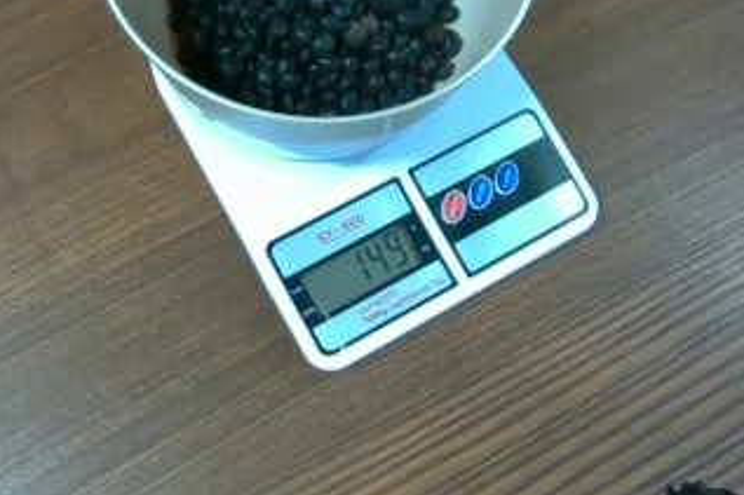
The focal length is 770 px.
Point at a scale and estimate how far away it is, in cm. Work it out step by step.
Pixel: (386, 233)
Edges: (238, 226), (520, 73)
Apparent span = √((520 - 238)² + (226 - 73)²) = 321 px
Actual span ≈ 14.9 cm
Depth = focal length · actual span / apparent span = 770 · 14.9 / 321 = 35.7 cm
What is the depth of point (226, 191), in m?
0.333
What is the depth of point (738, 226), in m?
0.366
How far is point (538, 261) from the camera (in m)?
0.356
